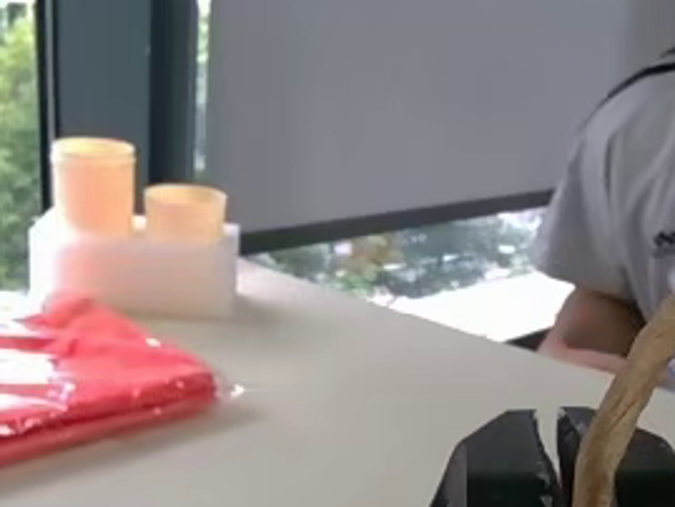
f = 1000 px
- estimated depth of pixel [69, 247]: 28.5 inches
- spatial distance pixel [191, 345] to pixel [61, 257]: 4.4 inches
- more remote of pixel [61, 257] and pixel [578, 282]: pixel [578, 282]
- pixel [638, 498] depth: 2.7 inches
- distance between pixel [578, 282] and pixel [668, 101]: 8.1 inches
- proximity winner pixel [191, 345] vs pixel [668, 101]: pixel [191, 345]
